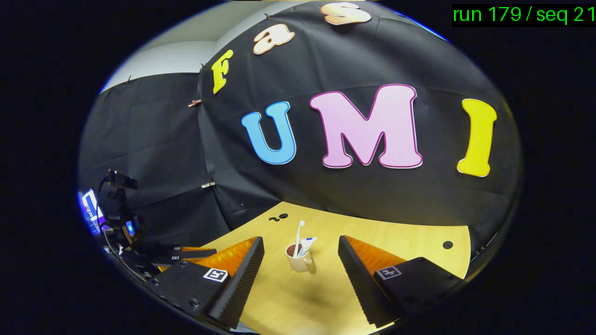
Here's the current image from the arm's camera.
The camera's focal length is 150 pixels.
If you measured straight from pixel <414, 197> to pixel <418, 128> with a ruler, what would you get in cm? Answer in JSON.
{"estimate_cm": 28.1}
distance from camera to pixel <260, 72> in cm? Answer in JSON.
{"estimate_cm": 51.2}
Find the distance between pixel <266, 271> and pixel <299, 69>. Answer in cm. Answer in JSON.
{"estimate_cm": 86.2}
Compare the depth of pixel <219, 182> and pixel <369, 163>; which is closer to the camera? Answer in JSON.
{"estimate": "pixel <369, 163>"}
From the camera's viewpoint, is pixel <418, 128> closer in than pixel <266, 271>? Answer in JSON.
{"estimate": true}
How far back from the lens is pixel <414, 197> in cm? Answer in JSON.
{"estimate_cm": 41.9}
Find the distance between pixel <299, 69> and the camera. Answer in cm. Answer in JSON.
{"estimate_cm": 42.9}
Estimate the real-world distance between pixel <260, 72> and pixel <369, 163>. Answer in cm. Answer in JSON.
{"estimate_cm": 62.9}
